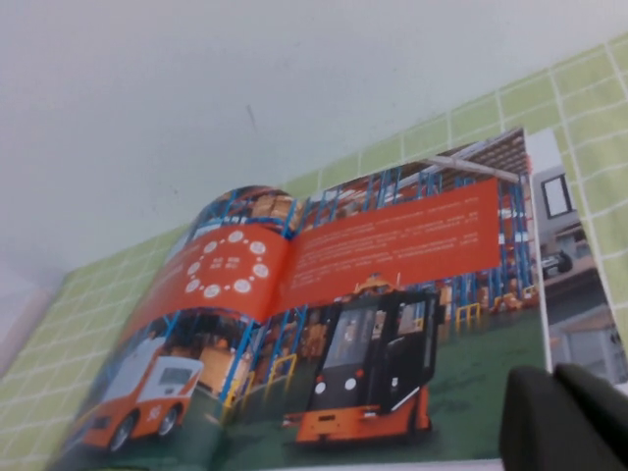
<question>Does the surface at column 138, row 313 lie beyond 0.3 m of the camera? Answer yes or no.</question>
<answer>yes</answer>
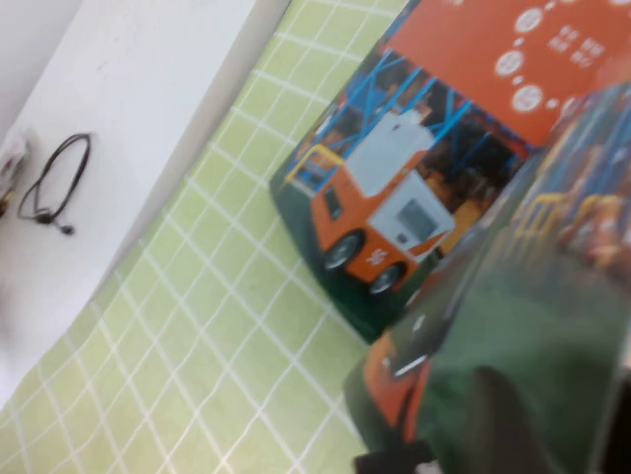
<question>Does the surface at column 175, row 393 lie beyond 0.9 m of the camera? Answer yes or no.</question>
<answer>no</answer>
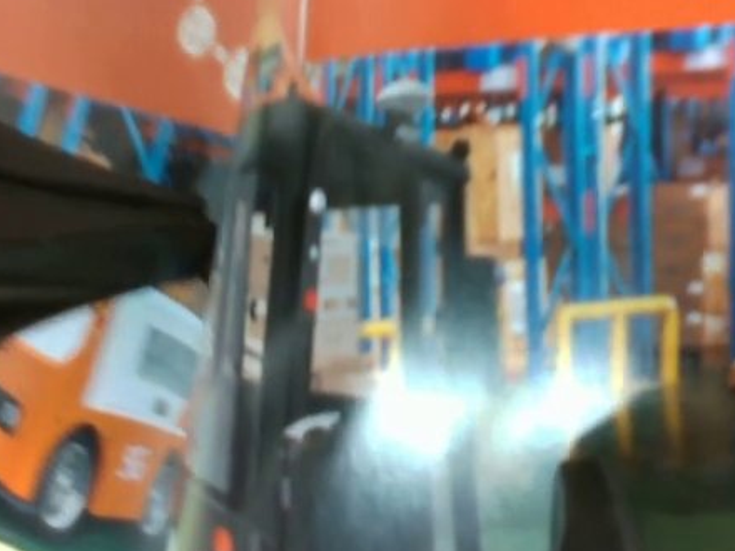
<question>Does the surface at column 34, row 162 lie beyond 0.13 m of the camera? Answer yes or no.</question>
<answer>yes</answer>
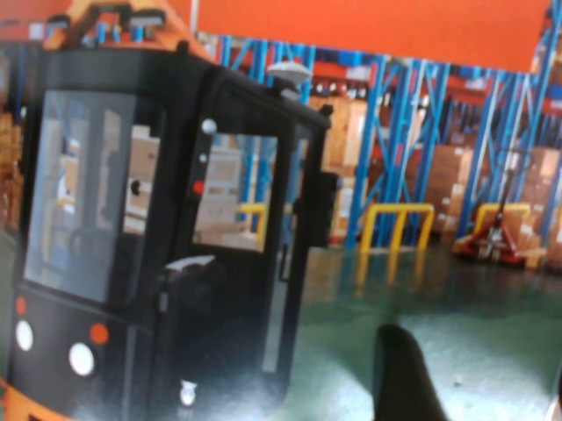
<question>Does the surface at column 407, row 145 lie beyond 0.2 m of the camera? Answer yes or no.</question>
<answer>no</answer>
